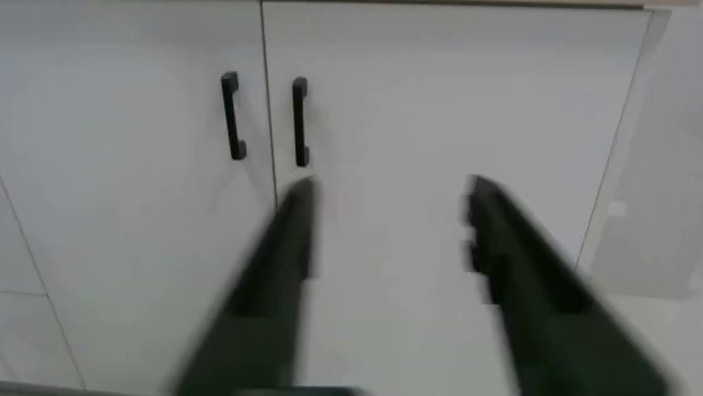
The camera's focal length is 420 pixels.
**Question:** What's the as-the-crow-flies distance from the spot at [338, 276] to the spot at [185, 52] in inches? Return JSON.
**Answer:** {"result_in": 13.0}

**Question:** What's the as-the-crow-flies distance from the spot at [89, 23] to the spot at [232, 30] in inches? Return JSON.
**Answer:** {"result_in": 6.4}

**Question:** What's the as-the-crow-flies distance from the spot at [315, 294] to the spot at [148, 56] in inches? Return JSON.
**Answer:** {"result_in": 14.1}

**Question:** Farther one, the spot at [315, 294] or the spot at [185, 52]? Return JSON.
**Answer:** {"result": "spot at [315, 294]"}

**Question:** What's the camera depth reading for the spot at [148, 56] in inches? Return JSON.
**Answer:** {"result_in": 18.6}

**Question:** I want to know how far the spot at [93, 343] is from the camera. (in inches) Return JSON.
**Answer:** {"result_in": 27.7}

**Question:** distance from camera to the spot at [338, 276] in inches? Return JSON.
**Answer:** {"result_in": 22.3}

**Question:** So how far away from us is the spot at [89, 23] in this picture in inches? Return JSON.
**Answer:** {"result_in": 18.3}

